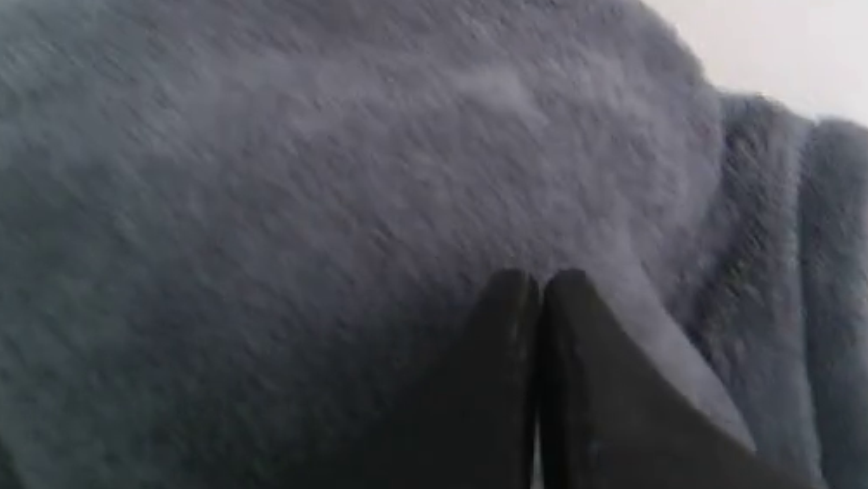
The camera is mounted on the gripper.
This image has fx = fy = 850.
With respect to the gripper tips, the lateral displacement of the towel at (323, 139) is 4 cm to the left.
The forward offset of the towel at (323, 139) from the gripper's fingertips along the approach axis is 4 cm.
The up/down offset of the towel at (323, 139) from the tool axis, in the end effector's frame, is 2 cm up.
